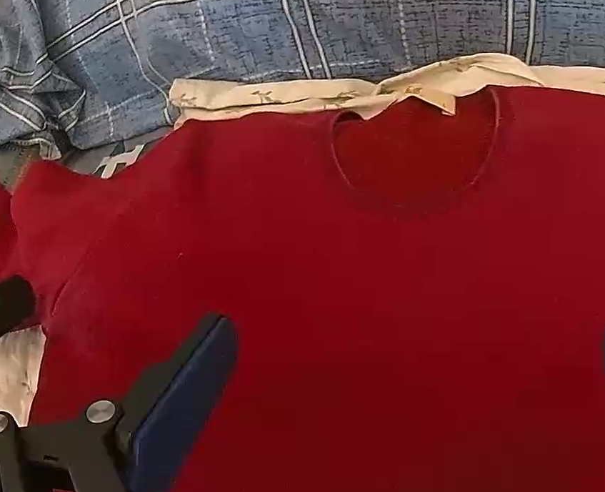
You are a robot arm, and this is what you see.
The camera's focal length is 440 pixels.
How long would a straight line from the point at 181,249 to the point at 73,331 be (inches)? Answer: 2.9 inches
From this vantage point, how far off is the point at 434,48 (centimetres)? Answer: 26.2 centimetres
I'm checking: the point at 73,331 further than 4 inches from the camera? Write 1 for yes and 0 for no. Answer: 1
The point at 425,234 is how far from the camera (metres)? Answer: 0.187 metres
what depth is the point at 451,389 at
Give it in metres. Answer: 0.145 metres
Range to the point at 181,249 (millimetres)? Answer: 211 millimetres
